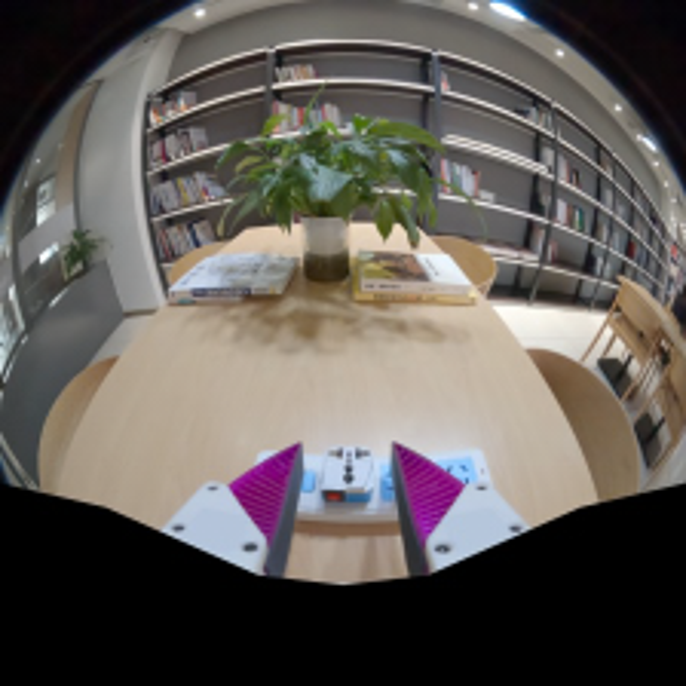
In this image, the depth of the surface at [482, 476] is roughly 0.177 m.
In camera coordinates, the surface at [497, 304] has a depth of 1.963 m.
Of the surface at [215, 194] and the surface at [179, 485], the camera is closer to the surface at [179, 485].
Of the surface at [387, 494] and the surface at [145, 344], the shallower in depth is the surface at [387, 494].
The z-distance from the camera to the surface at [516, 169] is 1.493 m.
